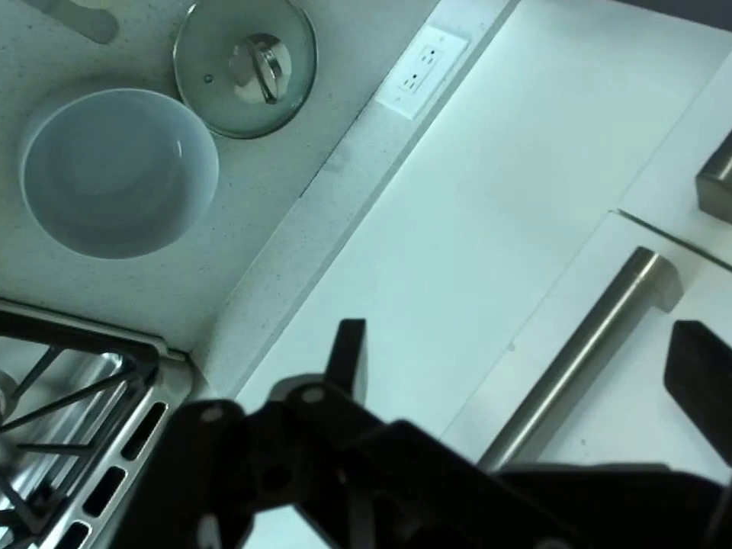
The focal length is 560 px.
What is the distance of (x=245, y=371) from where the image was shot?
2.503 feet

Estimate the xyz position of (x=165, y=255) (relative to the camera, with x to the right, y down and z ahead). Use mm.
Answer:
(-246, -23, 712)

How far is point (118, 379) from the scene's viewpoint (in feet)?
2.383

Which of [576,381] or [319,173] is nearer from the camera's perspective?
[576,381]

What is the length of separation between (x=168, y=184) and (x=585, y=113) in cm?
47.4

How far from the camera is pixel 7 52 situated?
0.506 m

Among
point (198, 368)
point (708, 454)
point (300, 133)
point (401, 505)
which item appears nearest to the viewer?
point (401, 505)

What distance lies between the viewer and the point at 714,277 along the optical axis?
21.0cm

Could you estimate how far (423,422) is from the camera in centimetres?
61.1

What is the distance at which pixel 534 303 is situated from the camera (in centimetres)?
58.0

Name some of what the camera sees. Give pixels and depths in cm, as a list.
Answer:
- bar handle (577, 351): 20.7 cm

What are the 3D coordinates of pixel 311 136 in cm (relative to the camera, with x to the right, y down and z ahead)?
(-7.2, -18.4, 75.4)

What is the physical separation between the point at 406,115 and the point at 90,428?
1.892ft

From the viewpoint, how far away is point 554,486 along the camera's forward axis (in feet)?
0.289

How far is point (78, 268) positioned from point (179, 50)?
26.5cm

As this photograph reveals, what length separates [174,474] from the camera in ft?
0.305

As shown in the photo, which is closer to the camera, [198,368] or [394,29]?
[394,29]

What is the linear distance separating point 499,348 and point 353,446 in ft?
1.701
